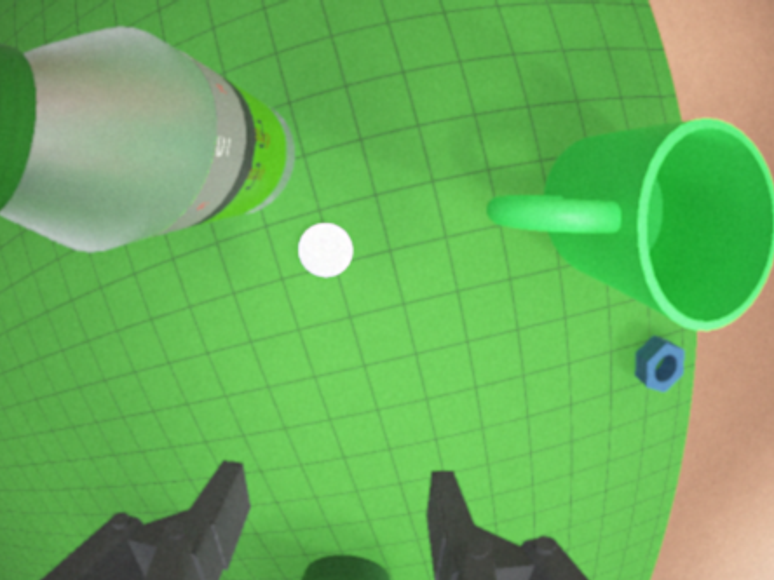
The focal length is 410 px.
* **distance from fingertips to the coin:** 107 mm
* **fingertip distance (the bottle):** 101 mm
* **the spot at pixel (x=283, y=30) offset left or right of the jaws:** left: 31 mm
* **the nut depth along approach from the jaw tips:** 88 mm
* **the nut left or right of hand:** right
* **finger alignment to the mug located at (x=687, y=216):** right: 151 mm, up: 80 mm
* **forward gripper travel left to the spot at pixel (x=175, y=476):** 99 mm
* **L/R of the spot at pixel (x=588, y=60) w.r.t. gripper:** right
